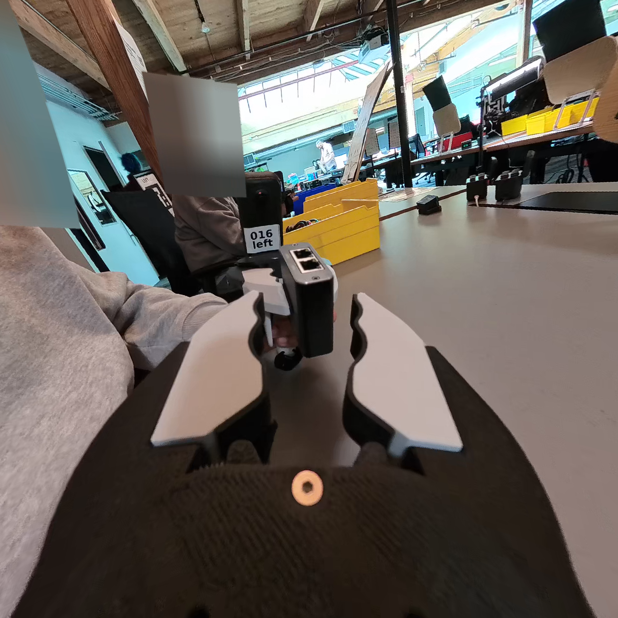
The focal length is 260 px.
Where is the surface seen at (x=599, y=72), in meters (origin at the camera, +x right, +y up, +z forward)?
(1.475, 1.202, 1.316)

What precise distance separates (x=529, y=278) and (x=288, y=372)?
32.3 cm

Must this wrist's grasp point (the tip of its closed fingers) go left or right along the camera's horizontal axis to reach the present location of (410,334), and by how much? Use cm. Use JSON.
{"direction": "right", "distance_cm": 3.9}

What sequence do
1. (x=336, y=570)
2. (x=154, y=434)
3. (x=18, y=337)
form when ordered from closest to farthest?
(x=336, y=570) < (x=154, y=434) < (x=18, y=337)

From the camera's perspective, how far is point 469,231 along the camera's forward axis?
0.522m

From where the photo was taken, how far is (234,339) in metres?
0.094

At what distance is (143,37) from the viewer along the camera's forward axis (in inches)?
156.54

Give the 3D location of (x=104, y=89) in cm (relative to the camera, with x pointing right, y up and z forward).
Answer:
(-365.0, 391.4, 461.9)

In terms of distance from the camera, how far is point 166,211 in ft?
4.596

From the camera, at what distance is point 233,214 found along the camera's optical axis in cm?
106.0

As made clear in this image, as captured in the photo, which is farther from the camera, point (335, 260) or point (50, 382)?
point (335, 260)

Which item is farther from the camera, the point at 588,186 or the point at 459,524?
the point at 588,186

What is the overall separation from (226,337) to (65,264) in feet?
0.946

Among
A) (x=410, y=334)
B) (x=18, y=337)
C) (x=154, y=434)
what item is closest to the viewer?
(x=154, y=434)

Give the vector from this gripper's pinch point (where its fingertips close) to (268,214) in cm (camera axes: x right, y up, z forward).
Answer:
(-4.2, 9.2, 12.7)

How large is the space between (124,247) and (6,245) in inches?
195.10

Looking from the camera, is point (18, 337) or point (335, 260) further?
point (335, 260)

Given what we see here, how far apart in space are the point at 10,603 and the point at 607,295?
0.495m

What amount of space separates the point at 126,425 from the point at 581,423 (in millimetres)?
252

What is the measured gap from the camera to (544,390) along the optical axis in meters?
0.196

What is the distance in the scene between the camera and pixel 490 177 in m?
0.676

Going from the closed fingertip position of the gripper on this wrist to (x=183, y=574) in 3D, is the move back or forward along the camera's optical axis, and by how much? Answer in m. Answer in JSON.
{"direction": "back", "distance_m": 0.106}

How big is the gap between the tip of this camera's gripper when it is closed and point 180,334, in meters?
0.239

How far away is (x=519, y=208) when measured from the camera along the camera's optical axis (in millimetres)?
566

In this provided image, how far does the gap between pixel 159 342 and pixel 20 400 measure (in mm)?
144

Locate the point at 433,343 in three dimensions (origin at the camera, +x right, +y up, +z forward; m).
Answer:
(0.132, -0.036, 0.274)

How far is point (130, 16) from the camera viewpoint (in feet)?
11.606
